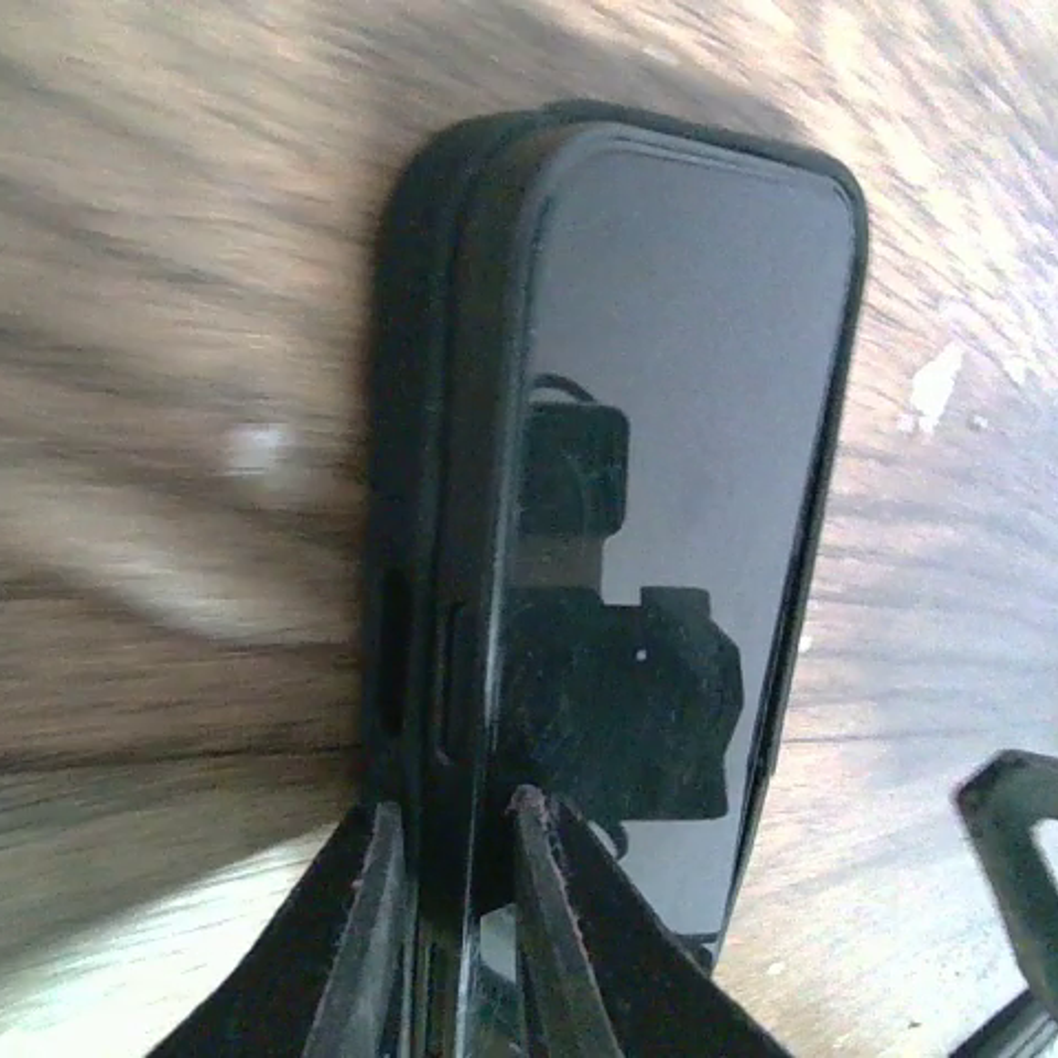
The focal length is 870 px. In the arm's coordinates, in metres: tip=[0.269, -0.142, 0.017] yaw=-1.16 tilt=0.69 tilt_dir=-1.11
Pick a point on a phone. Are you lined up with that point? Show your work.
Phone: at (618, 292)
Going straight down, the gripper lands at: (459, 851)
Gap right in the image ≈ 0.022 m
Gap up in the image ≈ 0.058 m
Image right, in the arm's axes = (cos(yaw), sin(yaw)) = (cos(-1.16), sin(-1.16)) = (0.399, -0.917)
Image up, in the arm's axes = (-sin(yaw), cos(yaw)) = (0.917, 0.399)
Move = gap right × image right + gap up × image up = 0.022 × (0.399, -0.917) + 0.058 × (0.917, 0.399) = (0.062, 0.003) m
New position = tip + move = (0.269, -0.142) + (0.062, 0.003) = (0.331, -0.139) m
Length of the move = √(0.062² + 0.003²) = 0.062 m
Lined up (within 0.02 m)? 0.062 ≥ 0.02, so no
